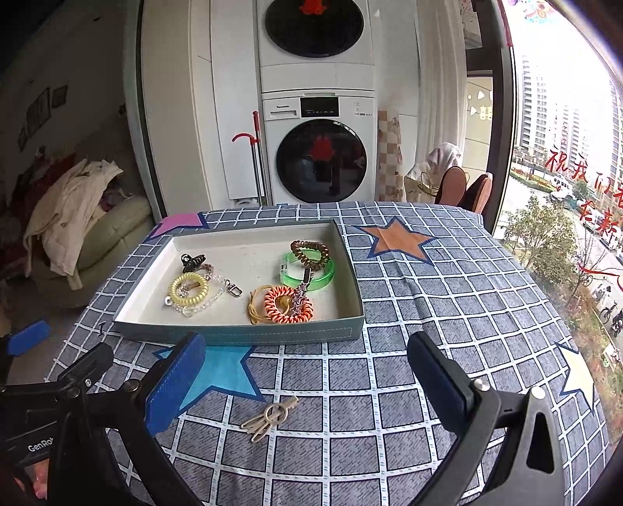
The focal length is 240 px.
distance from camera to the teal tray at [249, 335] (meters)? 0.219 meters
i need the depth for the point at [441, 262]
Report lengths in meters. 0.327 meters
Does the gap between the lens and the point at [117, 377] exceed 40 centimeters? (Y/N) N
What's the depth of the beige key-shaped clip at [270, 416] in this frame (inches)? 6.6 inches
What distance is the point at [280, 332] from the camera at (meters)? 0.217 meters
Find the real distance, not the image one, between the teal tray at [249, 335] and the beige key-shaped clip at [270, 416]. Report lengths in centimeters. 8.0 centimeters
